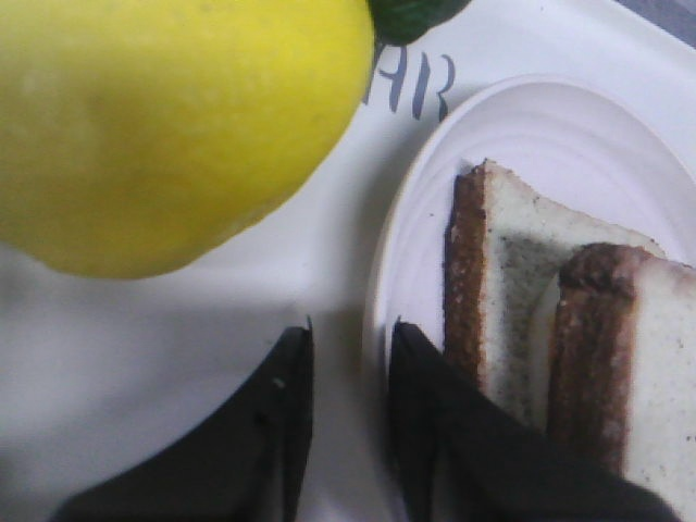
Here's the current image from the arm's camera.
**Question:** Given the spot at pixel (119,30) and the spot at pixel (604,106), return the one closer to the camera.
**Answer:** spot at pixel (119,30)

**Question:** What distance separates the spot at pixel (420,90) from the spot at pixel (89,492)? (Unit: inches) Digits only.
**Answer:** 6.6

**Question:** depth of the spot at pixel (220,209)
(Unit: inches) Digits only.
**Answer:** 3.6

